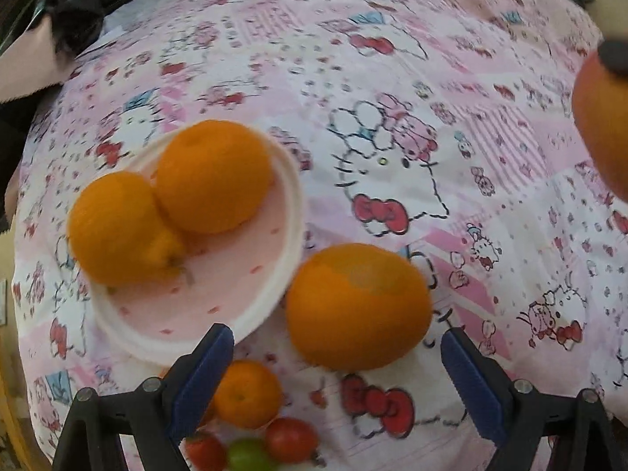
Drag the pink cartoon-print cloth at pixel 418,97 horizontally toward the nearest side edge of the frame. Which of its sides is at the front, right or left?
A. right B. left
A
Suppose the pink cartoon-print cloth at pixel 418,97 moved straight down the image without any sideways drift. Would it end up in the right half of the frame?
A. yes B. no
A
